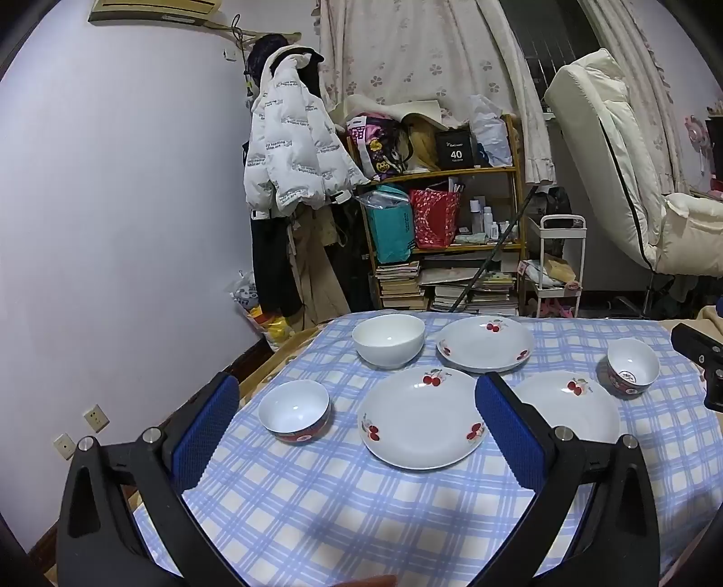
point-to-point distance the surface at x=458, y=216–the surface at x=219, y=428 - 1263 millimeters.
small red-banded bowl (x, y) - x=293, y=411
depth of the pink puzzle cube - Not found.
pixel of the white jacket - x=289, y=158
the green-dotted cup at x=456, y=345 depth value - Not in this picture.
